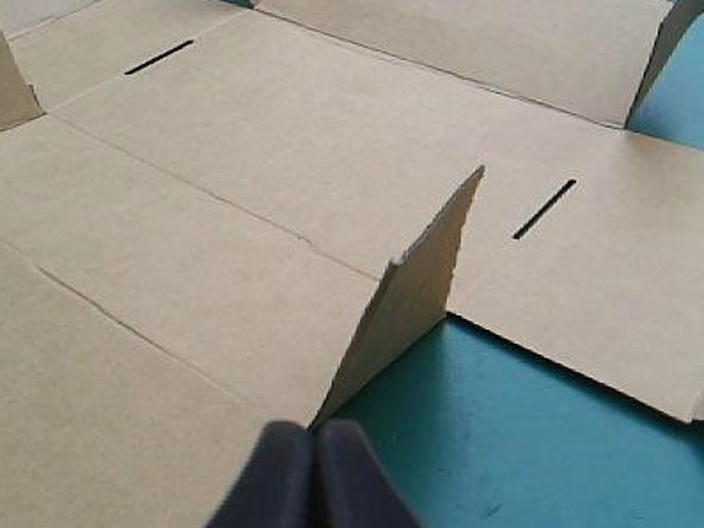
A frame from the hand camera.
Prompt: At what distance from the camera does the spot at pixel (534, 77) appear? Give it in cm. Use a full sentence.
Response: The spot at pixel (534, 77) has a depth from the camera of 53.2cm.

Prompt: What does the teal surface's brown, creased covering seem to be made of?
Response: It seems to be made of cardboard.

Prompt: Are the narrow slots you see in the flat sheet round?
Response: No, they're long and straight.

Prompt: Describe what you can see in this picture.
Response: An unfolded piece of brown cardboard with creases, slots and upright flaps lies on a teal surface, with the dark tips of my gripper at the bottom edge.

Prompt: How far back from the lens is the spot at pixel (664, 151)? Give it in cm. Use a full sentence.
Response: The estimated depth of the spot at pixel (664, 151) from the camera is 48.0cm.

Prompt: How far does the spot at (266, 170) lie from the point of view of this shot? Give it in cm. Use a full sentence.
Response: The image puts the spot at (266, 170) at a depth of 46.5cm.

